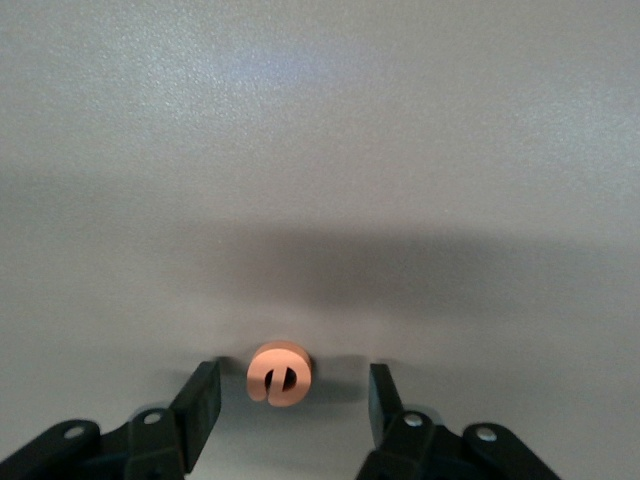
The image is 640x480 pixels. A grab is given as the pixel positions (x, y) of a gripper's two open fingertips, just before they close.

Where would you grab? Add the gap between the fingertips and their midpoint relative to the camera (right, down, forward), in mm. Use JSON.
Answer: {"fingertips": [[221, 366], [335, 372]], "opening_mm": 47, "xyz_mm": [-18, 53, 159]}

